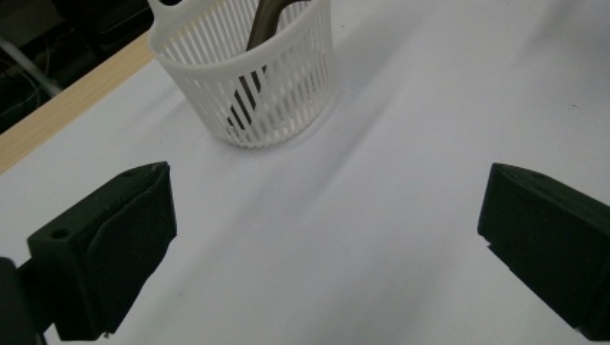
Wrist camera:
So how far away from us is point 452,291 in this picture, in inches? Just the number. 6.9
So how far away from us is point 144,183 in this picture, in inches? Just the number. 3.1
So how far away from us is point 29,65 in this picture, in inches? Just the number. 48.6
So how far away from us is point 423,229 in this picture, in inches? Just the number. 7.7
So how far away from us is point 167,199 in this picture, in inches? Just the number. 3.4
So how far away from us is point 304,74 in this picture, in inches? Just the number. 8.5
